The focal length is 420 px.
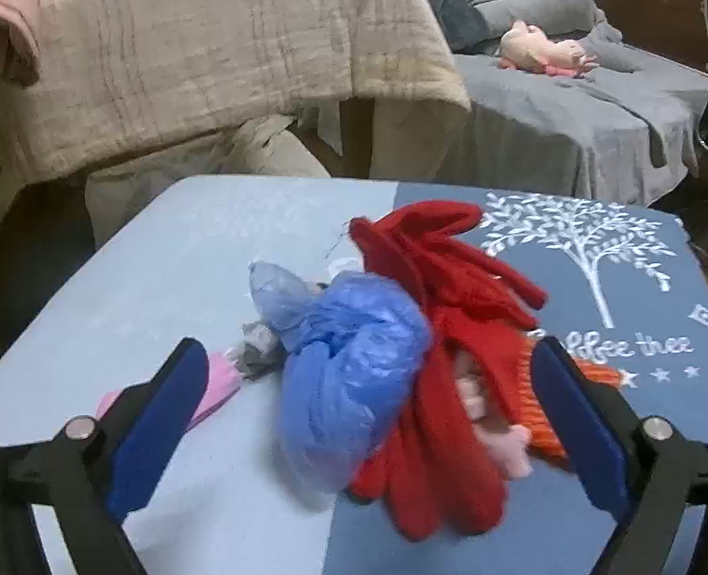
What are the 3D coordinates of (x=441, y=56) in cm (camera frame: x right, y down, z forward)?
(13.1, -34.3, 54.8)

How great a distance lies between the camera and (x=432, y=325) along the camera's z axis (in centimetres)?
19.8

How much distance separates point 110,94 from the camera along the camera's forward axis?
451 mm

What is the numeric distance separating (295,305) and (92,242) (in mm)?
1407

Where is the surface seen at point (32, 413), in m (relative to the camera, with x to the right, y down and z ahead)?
(-0.219, 0.095, 0.214)

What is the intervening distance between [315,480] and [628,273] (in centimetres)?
29.2

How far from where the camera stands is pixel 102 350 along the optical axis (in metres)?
0.263

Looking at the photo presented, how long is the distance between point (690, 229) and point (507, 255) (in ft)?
4.546

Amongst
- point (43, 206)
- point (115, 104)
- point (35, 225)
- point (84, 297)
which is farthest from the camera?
point (43, 206)

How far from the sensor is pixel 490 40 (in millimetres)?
1373

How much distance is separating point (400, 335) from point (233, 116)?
49.0 centimetres

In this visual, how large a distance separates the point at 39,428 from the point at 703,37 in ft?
9.756

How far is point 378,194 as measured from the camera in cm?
40.8

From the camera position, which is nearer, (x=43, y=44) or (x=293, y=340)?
(x=293, y=340)

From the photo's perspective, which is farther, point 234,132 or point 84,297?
point 234,132

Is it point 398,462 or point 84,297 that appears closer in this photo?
point 398,462

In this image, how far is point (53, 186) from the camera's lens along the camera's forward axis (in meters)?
1.604

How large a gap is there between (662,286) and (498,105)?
74.0cm

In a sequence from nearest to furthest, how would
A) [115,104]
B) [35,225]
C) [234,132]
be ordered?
[115,104], [35,225], [234,132]

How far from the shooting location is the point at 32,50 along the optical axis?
0.982 feet

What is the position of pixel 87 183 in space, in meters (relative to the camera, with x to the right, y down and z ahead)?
(-1.289, -0.452, 1.669)

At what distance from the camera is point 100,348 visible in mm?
264

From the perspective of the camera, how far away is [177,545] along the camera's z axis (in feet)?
0.537
